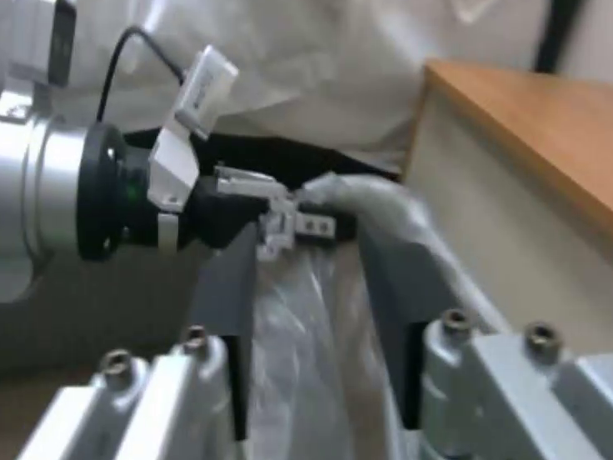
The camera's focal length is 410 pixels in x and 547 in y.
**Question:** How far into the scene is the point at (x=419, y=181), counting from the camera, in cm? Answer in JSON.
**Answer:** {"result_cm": 52.0}

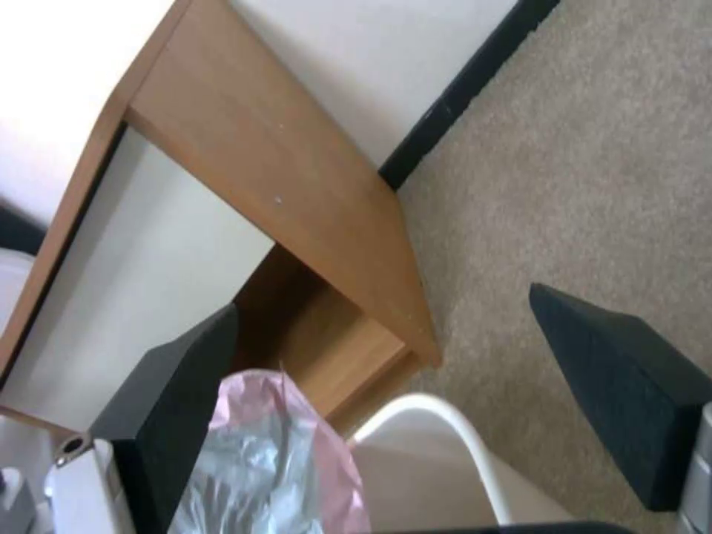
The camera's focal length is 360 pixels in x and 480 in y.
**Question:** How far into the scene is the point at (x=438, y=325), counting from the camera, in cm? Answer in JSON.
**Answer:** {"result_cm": 53.5}

